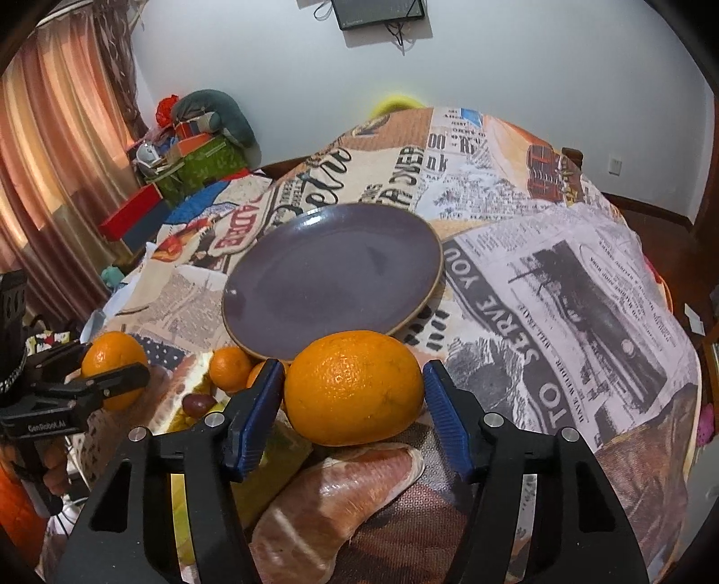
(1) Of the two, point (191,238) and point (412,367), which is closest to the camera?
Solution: Point (412,367).
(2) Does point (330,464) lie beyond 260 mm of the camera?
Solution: No.
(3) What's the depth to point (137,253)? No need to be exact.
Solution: 841 mm.
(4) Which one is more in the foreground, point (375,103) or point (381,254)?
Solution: Point (381,254).
